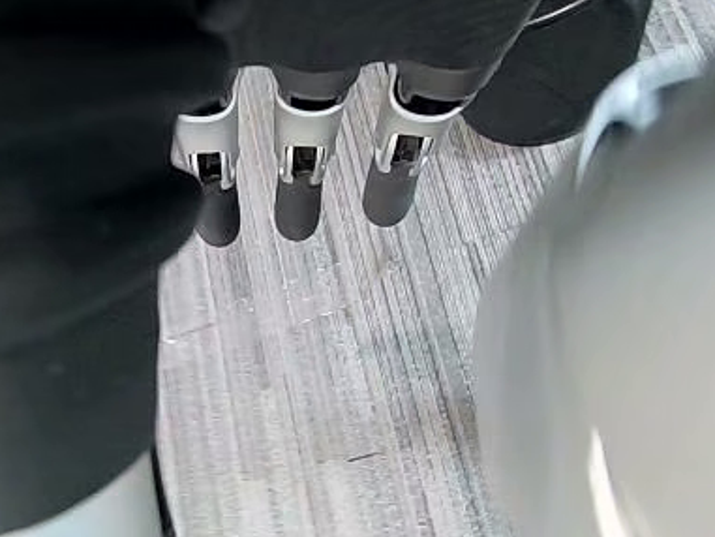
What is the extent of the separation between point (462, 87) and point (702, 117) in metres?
0.046

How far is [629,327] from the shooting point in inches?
5.17

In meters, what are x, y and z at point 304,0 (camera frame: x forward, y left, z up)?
(0.070, 0.007, 0.033)

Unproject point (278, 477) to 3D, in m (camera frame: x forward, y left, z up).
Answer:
(0.633, 0.090, -0.235)

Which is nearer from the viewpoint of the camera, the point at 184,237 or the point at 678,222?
the point at 184,237

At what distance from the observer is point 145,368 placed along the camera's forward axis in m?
0.066

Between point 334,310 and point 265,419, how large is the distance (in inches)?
5.96

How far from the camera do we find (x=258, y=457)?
645 millimetres

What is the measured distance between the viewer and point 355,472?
23.79 inches

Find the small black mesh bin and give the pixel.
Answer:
(612, 14)

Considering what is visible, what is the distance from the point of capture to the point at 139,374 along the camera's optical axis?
64 mm

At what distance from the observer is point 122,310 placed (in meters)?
0.059

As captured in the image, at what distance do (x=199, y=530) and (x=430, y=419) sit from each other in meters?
0.313

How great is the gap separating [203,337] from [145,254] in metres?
0.665

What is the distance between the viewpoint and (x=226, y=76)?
6.2 centimetres

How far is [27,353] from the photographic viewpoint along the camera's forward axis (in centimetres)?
5.0

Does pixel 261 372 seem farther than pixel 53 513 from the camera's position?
Yes

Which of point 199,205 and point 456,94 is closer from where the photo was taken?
point 199,205
